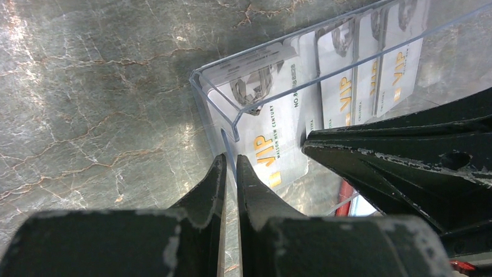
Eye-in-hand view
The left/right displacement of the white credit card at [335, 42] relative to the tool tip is 69 mm right.
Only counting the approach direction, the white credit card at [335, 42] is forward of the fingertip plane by 77 mm.
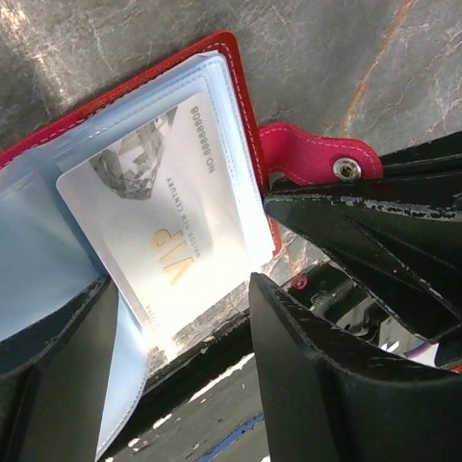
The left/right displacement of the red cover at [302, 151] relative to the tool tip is 43 mm right.
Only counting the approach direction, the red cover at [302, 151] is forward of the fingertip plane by 36 mm.
